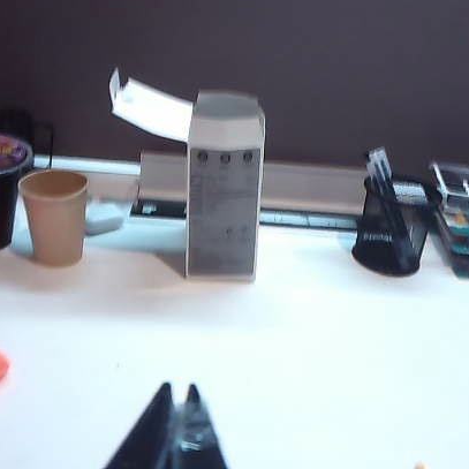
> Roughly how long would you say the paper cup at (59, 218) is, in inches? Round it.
4 inches
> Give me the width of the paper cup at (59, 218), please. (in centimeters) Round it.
6 centimeters
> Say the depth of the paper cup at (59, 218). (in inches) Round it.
22 inches
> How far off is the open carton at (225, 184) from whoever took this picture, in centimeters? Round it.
54 centimeters
